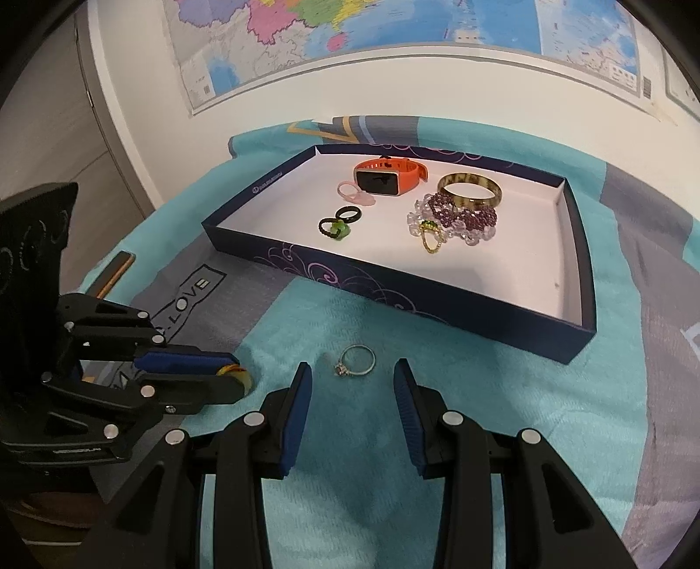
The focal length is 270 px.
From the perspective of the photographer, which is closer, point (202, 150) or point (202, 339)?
point (202, 339)

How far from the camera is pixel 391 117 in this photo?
30.7 cm

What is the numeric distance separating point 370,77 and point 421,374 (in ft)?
1.271

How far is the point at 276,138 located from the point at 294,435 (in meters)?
0.507

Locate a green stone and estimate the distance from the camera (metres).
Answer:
(335, 228), 0.200 metres

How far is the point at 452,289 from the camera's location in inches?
4.61

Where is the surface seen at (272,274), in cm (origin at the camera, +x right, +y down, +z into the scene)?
(-5.9, -2.1, 19.5)

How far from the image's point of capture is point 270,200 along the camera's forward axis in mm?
263

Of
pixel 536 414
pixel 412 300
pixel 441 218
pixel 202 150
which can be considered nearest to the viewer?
pixel 536 414

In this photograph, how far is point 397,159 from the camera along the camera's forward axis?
0.253 metres

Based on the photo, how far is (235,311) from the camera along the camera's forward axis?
177 millimetres

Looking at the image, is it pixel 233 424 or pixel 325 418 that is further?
pixel 325 418

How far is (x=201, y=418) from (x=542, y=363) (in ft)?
0.625

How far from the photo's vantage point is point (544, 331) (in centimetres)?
10.1

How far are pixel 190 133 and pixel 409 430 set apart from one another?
2.873 ft

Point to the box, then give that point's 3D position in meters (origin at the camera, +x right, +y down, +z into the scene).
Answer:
(438,307), at (0.044, 0.002, 0.132)

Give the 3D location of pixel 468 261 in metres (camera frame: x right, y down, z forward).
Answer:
(0.078, -0.027, 0.166)

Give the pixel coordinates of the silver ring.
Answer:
[355,360]

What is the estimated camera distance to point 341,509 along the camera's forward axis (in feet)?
0.294

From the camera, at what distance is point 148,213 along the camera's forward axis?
103.8 centimetres
